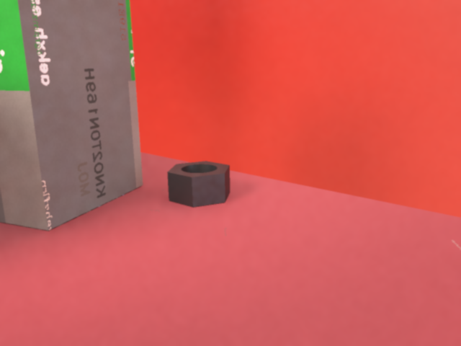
Q: Judge whether the nut @ column 199, row 184 lies more than 0.3 m away from the camera. Yes or no?
A: no
Q: If you stretched a string from pixel column 115, row 130 straight to the nut @ column 199, row 184, how long would it be?
A: around 0.046 m
Q: How far is pixel column 110, row 58 from where the picture was taken?
A: around 0.189 m
Q: Compute the depth of pixel column 90, row 167 in camera coordinates.
A: around 0.183 m
Q: Could you estimate how far pixel column 443, row 40 is from the camera?
A: around 0.391 m
Q: State how much farther from the camera pixel column 174, row 146 is than pixel column 115, row 130.
A: around 0.464 m
